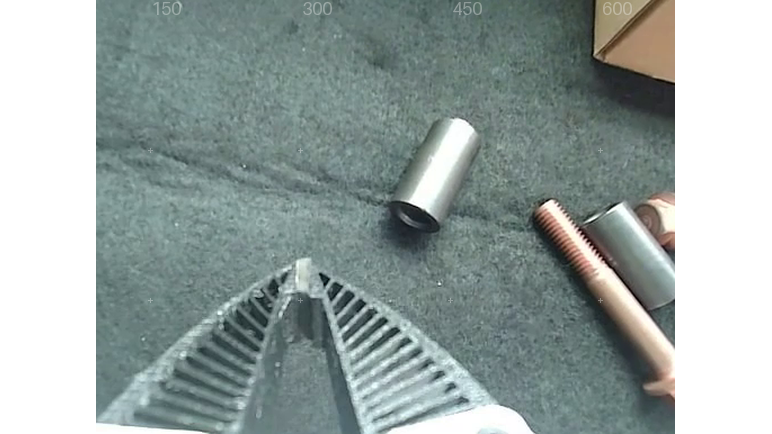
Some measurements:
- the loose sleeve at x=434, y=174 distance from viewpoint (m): 0.155
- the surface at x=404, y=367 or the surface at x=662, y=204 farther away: surface at x=662, y=204
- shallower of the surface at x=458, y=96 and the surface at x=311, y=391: surface at x=311, y=391
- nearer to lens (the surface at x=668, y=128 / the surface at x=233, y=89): surface at x=233, y=89
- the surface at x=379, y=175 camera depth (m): 0.168
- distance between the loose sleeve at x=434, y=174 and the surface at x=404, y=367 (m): 0.072
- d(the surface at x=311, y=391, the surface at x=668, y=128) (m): 0.168
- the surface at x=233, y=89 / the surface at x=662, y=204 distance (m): 0.146
